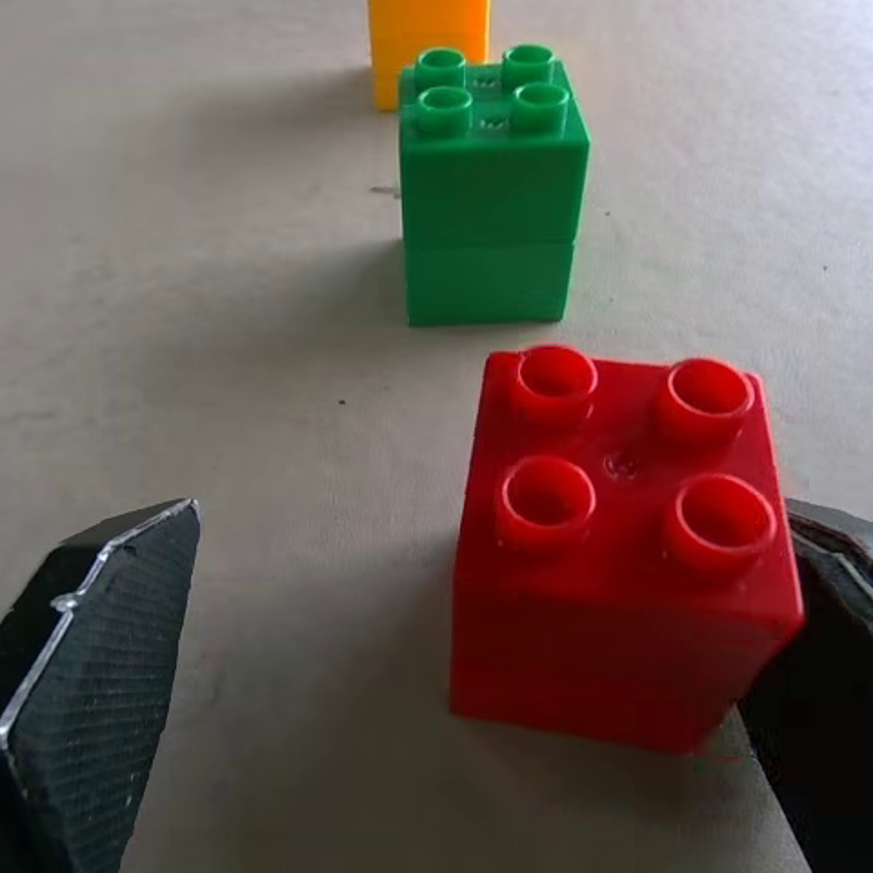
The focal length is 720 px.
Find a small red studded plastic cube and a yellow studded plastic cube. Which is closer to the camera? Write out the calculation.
Small red studded plastic cube: at (626, 577), depth ≈ 7.0 cm
Yellow studded plastic cube: at (404, 26), depth ≈ 18.3 cm
Compare the depths: 7.0 < 18.3
Closer: small red studded plastic cube
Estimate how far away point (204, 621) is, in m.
0.105
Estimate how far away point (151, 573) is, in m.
0.081
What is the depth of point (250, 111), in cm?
20.7
